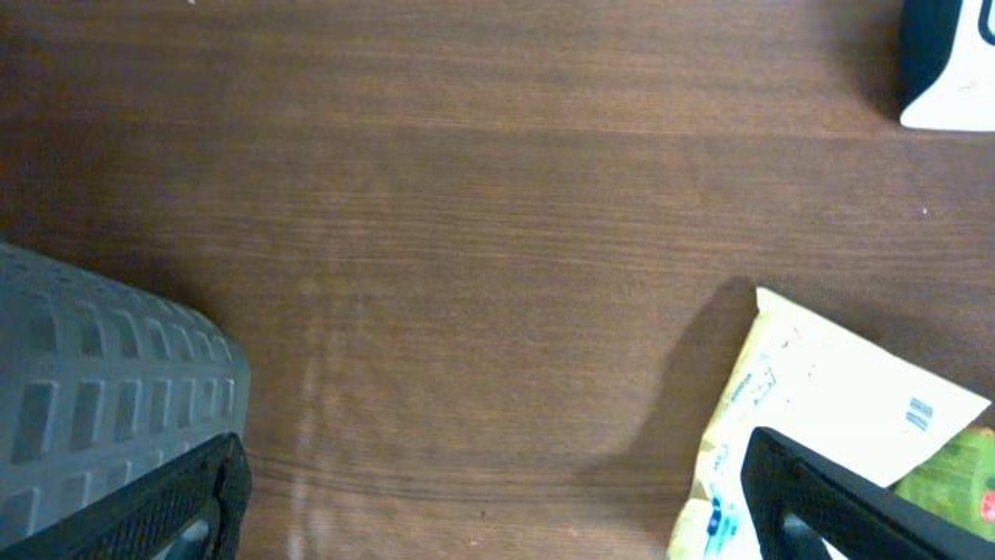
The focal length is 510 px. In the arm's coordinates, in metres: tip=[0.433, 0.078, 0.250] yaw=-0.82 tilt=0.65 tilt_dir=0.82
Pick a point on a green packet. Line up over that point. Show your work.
Green packet: pixel (949, 487)
Where the gripper would land: (516, 402)
Error right in the picture ≈ 0.248 m
Error up in the picture ≈ -0.043 m
Picture right, in the arm's axes = (cos(yaw), sin(yaw)) = (cos(-0.82), sin(-0.82)) = (0.682, -0.731)
Picture up, in the arm's axes = (-sin(yaw), cos(yaw)) = (0.731, 0.682)
Move = error right × picture right + error up × picture up = 0.248 × (0.682, -0.731) + (-0.043) × (0.731, 0.682) = (0.138, -0.211) m
Target = tip + move = (0.433, 0.078) + (0.138, -0.211) = (0.571, -0.133) m
Distance to move = √(0.138² + (-0.211)²) = 0.252 m
Lined up to begin with (within 0.02 m)? 0.252 ≥ 0.02, so no
